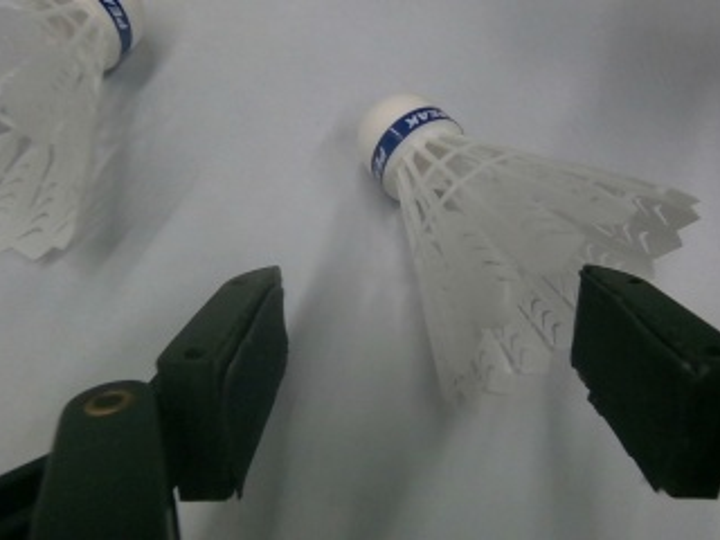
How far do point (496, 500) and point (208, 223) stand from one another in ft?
0.335

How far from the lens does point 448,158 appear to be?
0.375ft

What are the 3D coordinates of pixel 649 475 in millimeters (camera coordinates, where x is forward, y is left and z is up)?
(73, -45, -32)

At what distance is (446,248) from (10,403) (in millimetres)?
104

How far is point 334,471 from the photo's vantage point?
0.375 feet

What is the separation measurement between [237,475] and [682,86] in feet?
0.667

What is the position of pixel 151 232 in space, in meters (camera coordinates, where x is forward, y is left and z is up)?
(0.132, 0.055, 0.010)

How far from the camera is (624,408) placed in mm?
79

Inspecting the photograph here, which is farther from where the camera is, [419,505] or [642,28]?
[642,28]

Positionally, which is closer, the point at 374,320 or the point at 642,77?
the point at 374,320

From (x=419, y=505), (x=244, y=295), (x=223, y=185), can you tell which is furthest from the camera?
(x=223, y=185)

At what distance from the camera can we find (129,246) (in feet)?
0.425

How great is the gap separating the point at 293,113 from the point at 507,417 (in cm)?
10.8

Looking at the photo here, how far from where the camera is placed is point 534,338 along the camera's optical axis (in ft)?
0.437

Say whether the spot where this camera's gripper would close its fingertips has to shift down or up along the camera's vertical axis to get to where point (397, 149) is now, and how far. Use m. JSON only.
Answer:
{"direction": "up", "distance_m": 0.038}

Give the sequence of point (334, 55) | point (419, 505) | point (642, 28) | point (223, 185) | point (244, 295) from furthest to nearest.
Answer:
1. point (642, 28)
2. point (334, 55)
3. point (223, 185)
4. point (419, 505)
5. point (244, 295)

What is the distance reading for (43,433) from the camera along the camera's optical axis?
11.1 cm

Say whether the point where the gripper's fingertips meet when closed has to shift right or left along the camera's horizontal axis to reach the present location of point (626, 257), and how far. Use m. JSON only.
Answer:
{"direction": "right", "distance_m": 0.066}

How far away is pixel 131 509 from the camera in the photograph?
0.051 metres

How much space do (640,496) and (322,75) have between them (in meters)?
0.152

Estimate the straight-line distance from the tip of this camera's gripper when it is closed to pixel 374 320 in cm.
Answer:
2.1

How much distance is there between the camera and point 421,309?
132mm

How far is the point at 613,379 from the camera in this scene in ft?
0.271

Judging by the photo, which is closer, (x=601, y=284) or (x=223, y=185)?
(x=601, y=284)

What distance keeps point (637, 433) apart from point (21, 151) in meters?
0.158

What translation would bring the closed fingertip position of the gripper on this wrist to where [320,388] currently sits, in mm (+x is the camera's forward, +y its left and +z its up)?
(9, 25, -22)

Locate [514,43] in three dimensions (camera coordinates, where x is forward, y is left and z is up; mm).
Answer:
(177, -57, 83)
